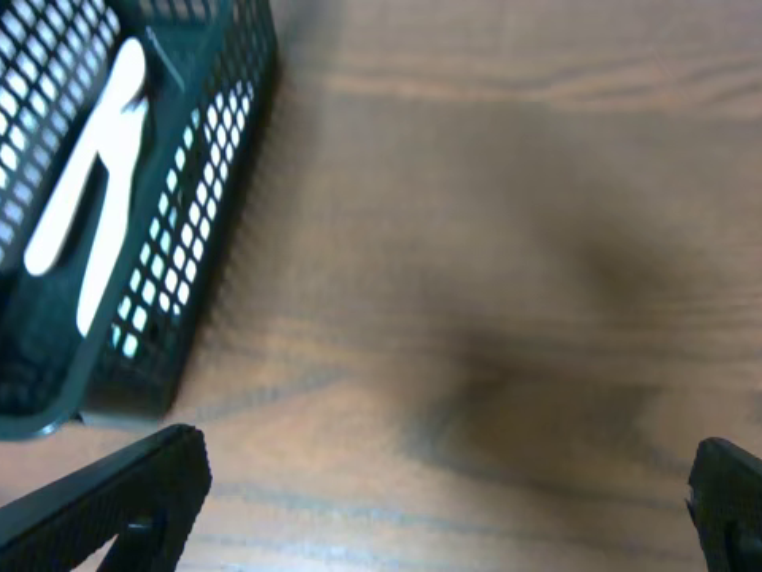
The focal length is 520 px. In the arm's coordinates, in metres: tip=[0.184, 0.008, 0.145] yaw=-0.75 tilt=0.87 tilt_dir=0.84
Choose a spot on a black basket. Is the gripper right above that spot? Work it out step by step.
Black basket: pixel (34, 374)
Spot straight below the gripper: (450, 507)
Error right in the image: about -0.212 m
Error up in the image: about 0.059 m
Image right, in the arm's axes = (cos(yaw), sin(yaw)) = (cos(-0.75), sin(-0.75)) = (0.732, -0.682)
Image up, in the arm's axes = (-sin(yaw), cos(yaw)) = (0.682, 0.732)
Move = error right * image right + error up * image up = -0.212 * (0.732, -0.682) + 0.059 * (0.682, 0.732) = (-0.115, 0.188) m
Target = tip + move = (0.184, 0.008) + (-0.115, 0.188) = (0.069, 0.196) m
Distance to move = sqrt((-0.115)^2 + 0.188^2) = 0.220 m
Lined up (within 0.02 m)? 0.220 >= 0.02, so no
